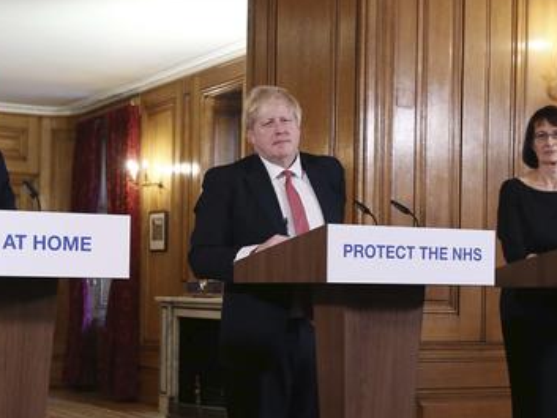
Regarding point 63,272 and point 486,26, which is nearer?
point 63,272

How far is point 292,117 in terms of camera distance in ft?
11.3

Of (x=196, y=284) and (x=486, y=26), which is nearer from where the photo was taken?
(x=486, y=26)

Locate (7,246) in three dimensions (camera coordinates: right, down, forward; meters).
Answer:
(-0.56, 0.08, 2.56)

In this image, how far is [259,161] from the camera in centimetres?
354

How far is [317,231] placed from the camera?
2.89m

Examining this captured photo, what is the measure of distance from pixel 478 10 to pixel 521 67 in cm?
31

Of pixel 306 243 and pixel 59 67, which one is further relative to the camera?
pixel 59 67

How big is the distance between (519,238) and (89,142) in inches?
337

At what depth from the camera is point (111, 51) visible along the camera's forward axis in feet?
32.7

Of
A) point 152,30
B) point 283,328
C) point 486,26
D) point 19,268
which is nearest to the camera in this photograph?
point 19,268

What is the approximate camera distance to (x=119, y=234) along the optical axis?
8.81 feet

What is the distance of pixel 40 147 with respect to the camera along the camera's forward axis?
12663mm

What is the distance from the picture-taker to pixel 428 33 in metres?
5.12

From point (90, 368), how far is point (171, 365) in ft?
8.01

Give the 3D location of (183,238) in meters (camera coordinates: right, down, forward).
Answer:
(-0.78, 0.25, 10.24)

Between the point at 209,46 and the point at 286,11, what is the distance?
4.32 metres

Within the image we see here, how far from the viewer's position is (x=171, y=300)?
31.4 feet

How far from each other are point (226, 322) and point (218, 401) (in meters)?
5.72

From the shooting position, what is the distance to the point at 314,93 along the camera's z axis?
17.3 feet

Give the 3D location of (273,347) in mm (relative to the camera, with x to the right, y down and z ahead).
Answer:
(-13, 389, 3451)

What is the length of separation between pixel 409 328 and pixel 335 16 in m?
2.32

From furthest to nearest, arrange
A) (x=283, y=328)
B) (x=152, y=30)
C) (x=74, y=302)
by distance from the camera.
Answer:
(x=74, y=302) → (x=152, y=30) → (x=283, y=328)
